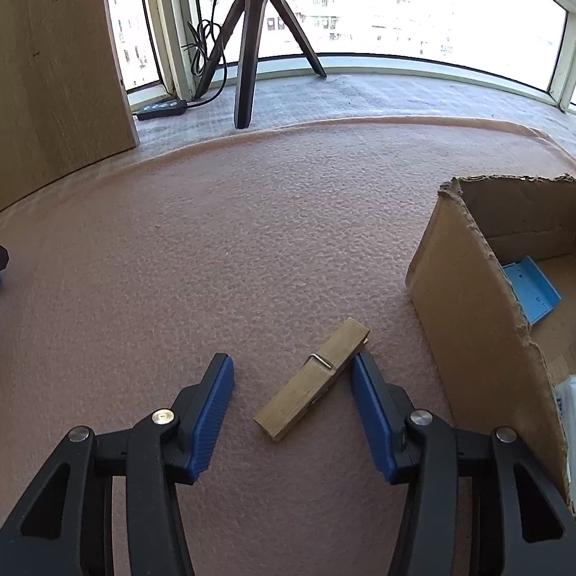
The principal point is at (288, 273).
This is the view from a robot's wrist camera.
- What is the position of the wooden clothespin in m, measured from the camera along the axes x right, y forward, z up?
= (0.009, 0.113, -0.038)
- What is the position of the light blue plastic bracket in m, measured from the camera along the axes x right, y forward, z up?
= (0.132, 0.122, -0.006)
